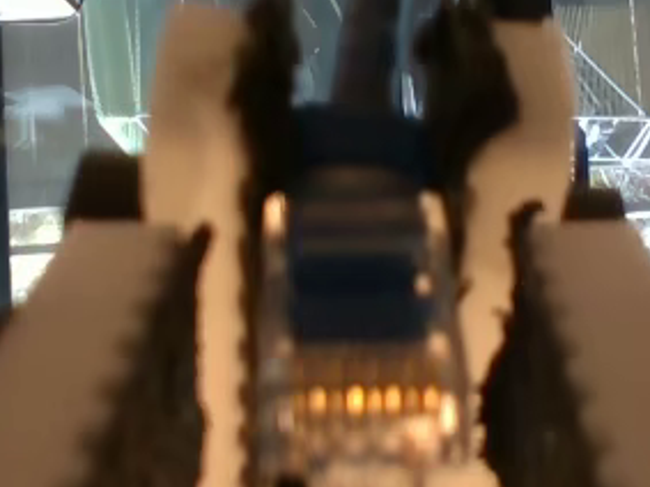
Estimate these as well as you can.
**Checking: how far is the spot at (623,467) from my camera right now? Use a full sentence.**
The range from the camera to the spot at (623,467) is 6.9cm.

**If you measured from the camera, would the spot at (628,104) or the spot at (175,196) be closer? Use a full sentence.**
Looking at the spot at (628,104) and the spot at (175,196), what sits nearer the lens is the spot at (175,196).

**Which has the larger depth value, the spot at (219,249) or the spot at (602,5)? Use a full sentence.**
Of the two, the spot at (219,249) and the spot at (602,5), the farther is the spot at (602,5).

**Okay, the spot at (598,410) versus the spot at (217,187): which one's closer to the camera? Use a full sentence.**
Comparing the spot at (598,410) and the spot at (217,187), the smaller distance from the camera belongs to the spot at (598,410).

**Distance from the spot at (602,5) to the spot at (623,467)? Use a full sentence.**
Measured point to point, the spot at (623,467) and the spot at (602,5) are 256.7cm apart.

